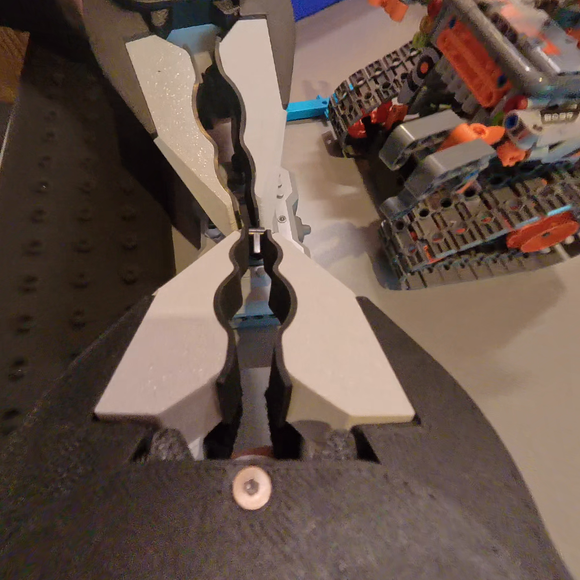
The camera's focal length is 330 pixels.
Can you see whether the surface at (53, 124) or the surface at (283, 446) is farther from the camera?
The surface at (53, 124)

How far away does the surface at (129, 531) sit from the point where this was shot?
1.8 inches

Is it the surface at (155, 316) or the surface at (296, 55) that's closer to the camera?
The surface at (155, 316)

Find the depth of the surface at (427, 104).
8.6 inches

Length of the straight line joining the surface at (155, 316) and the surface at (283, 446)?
4.5 inches

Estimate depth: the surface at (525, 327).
8.7 inches

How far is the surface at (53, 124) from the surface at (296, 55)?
9.3 inches

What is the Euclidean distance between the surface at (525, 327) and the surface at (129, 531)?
9.4 inches

